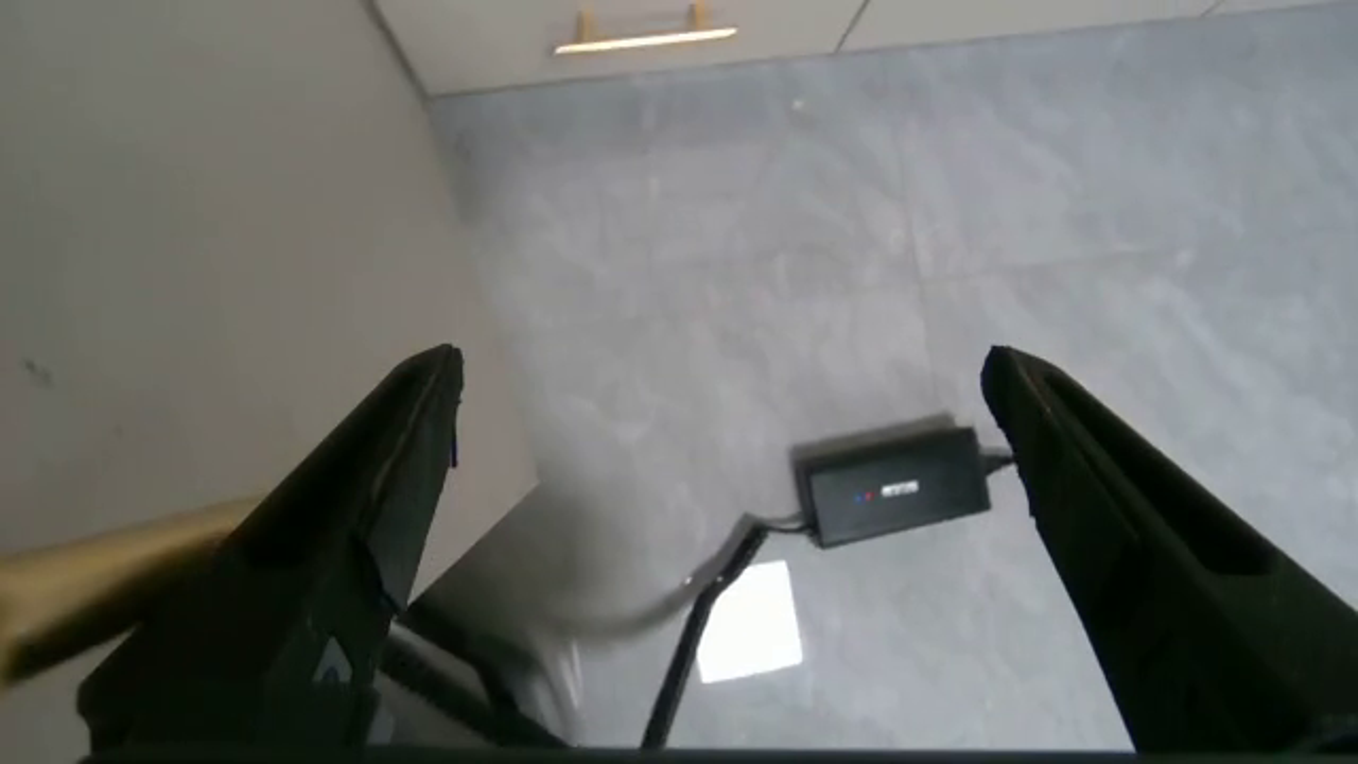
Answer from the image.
Need the black rectangular power adapter at (879, 489)'s length. (Unit: meters) -> 0.212 m
Give me the width of the black rectangular power adapter at (879, 489), please. (Unit: meters) -> 0.096 m
Looking at this photo, what's the depth of the gold drawer handle (meters)? -> 0.621 m
Where along the depth axis is the black rectangular power adapter at (879, 489), counting from the camera (meters)? -> 0.753 m
